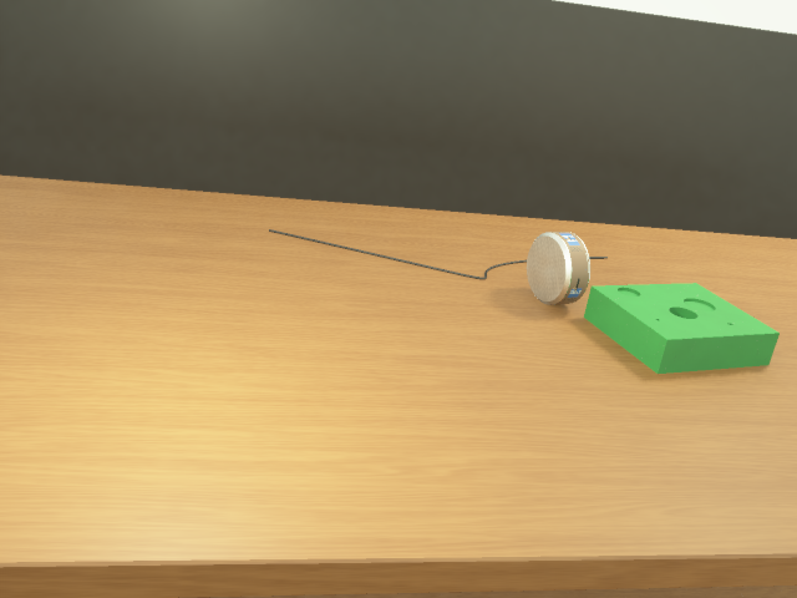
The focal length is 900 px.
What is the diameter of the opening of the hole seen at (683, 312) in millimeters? 31
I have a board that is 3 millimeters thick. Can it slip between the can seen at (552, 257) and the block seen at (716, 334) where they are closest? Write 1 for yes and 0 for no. 1
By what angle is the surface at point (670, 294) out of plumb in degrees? 90
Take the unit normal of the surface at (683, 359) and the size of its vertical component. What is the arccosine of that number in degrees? 90
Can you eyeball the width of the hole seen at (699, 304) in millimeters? 36
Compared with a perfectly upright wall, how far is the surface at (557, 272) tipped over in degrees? 0
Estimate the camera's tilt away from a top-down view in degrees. 67
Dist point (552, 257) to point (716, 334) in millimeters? 201
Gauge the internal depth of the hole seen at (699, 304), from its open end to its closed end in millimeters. 4
